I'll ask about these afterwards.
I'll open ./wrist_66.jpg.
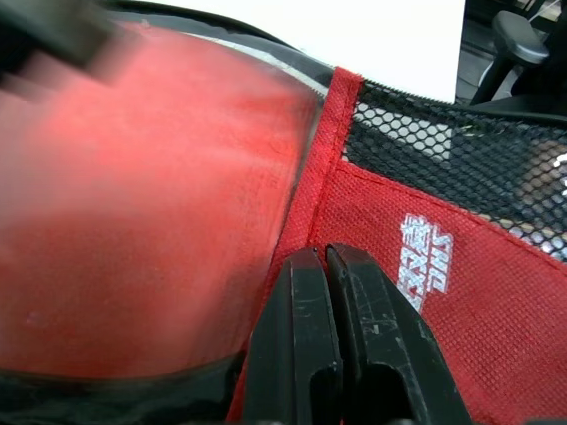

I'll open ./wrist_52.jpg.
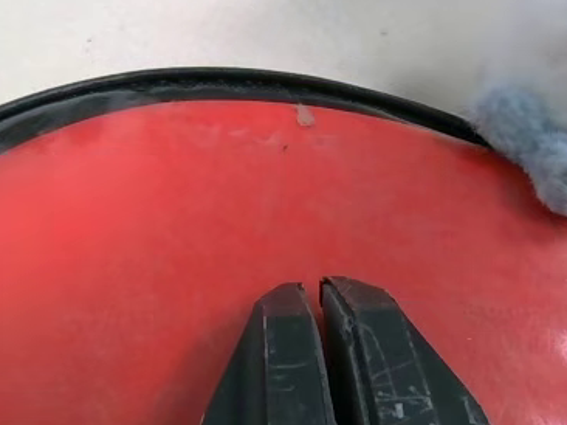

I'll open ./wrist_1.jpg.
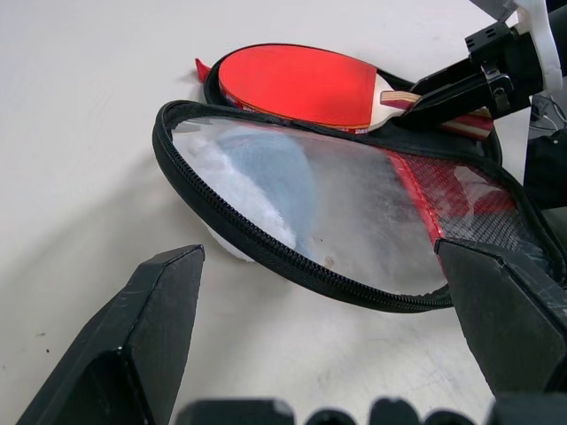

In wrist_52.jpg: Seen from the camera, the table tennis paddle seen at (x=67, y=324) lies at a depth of one hundred two millimetres.
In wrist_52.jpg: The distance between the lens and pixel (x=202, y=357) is ninety-eight millimetres.
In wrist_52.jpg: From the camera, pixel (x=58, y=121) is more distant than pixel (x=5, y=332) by twenty-seven millimetres.
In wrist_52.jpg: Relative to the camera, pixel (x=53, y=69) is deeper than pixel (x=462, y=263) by sixty-five millimetres.
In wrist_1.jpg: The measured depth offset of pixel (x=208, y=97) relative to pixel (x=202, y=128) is one hundred eleven millimetres.
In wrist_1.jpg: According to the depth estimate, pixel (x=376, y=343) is one hundred ninety-six millimetres from the camera.
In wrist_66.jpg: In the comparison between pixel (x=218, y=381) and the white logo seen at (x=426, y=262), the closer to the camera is pixel (x=218, y=381).
